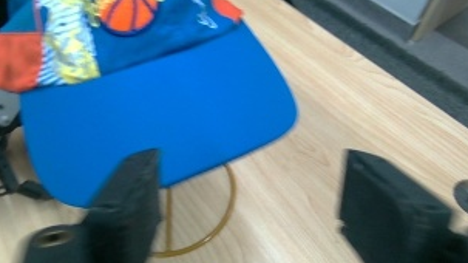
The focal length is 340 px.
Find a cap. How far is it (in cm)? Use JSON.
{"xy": [130, 56], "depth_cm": 16.9}
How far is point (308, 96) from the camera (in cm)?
47.4
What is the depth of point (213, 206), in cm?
38.4
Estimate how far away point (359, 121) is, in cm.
44.8
